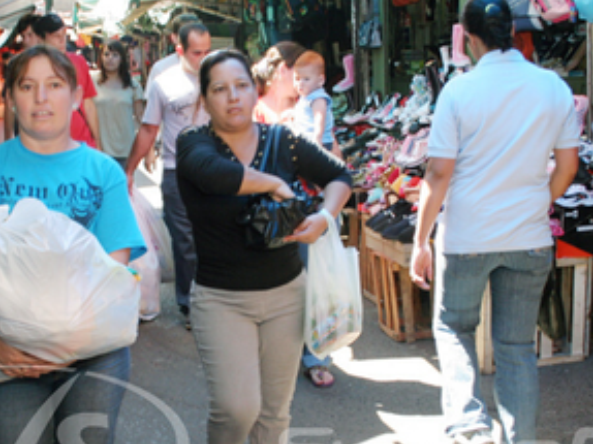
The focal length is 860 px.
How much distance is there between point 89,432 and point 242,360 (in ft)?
2.37

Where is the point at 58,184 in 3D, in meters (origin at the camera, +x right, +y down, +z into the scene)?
(-0.71, -0.11, 2.55)

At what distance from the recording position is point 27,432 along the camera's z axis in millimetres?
2475

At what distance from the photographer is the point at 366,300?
7.18 m

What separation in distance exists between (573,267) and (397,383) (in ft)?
4.36

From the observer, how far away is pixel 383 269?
20.4ft

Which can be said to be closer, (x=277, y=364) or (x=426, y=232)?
(x=277, y=364)

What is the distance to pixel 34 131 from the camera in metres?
2.52

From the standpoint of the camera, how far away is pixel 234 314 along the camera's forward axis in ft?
10.1

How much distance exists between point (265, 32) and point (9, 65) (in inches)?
426

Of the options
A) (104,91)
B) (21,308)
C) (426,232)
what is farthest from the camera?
(104,91)

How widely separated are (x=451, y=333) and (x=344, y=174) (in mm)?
990

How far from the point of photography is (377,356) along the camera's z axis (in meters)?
5.72

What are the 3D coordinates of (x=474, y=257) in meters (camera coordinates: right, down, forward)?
(0.76, 0.15, 3.65)

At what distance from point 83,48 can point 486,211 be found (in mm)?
19602

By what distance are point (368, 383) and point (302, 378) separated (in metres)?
0.41

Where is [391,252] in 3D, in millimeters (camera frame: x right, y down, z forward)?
(668, 219, 6031)

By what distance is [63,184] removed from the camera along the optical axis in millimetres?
2553

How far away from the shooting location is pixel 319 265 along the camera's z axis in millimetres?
3094

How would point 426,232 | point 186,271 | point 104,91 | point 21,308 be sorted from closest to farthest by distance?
point 21,308 → point 426,232 → point 186,271 → point 104,91

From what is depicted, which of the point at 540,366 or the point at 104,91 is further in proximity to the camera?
the point at 104,91

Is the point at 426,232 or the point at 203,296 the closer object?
the point at 203,296

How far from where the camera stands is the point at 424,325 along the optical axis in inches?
249
